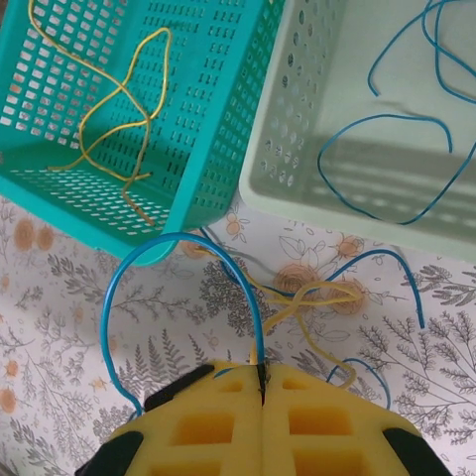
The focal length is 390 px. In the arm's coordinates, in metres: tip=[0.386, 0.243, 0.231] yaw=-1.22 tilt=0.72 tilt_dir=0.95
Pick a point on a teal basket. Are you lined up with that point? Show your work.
Teal basket: at (37, 96)
Where the gripper would land if lowered straight down: (387, 320)
Offset right in the picture ~ -0.303 m
Offset up in the picture ~ 0.215 m
Picture right, in the arm's axes = (cos(yaw), sin(yaw)) = (cos(-1.22), sin(-1.22)) = (0.344, -0.939)
Picture up, in the arm's axes = (-sin(yaw), cos(yaw)) = (0.939, 0.344)
Move = offset right * picture right + offset up * picture up = -0.303 * (0.344, -0.939) + 0.215 * (0.939, 0.344) = (0.098, 0.358) m
New position = tip + move = (0.386, 0.243) + (0.098, 0.358) = (0.484, 0.601) m
Distance to move = sqrt(0.098**2 + 0.358**2) = 0.371 m
Lined up (within 0.02 m)? 0.371 >= 0.02, so no
